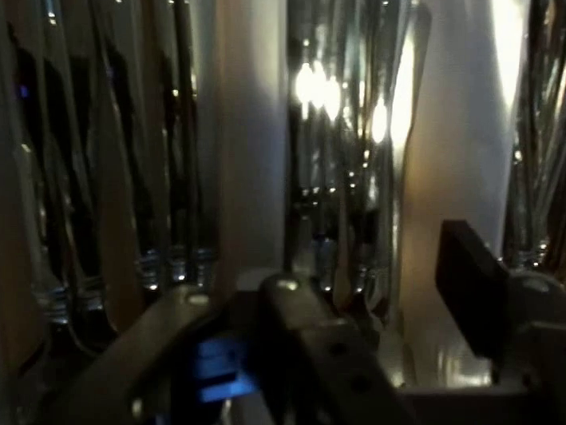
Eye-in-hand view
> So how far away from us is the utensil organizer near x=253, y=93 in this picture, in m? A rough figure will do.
0.16
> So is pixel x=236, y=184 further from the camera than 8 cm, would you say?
Yes
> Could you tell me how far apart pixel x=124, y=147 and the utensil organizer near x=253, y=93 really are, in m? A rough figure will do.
0.04
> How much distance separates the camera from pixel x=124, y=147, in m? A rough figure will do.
0.15
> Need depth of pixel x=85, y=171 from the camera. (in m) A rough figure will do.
0.15
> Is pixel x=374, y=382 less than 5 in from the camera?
Yes
